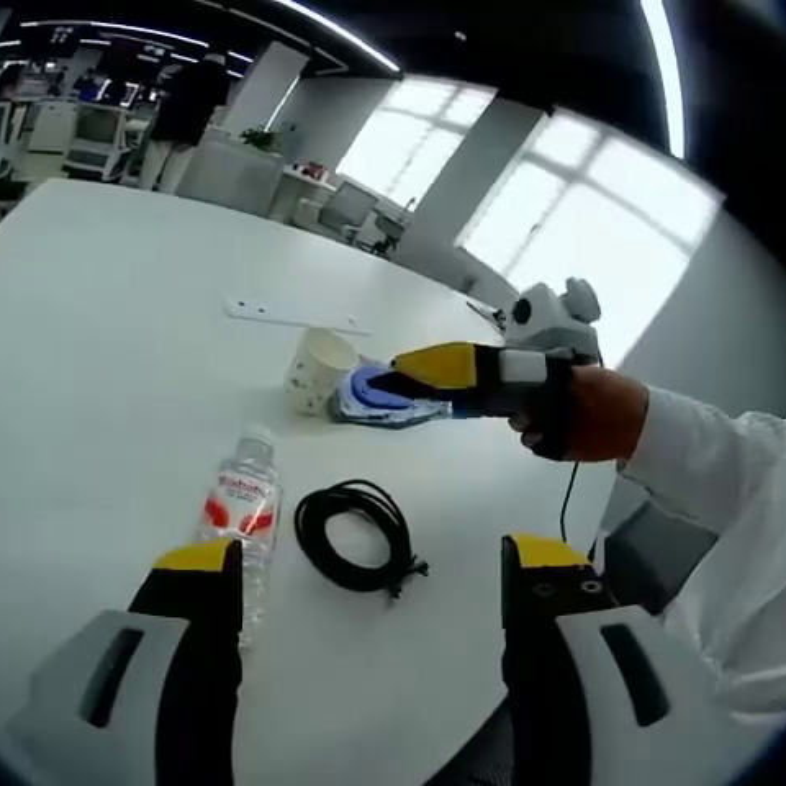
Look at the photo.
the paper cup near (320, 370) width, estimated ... 5cm
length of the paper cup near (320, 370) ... 10cm
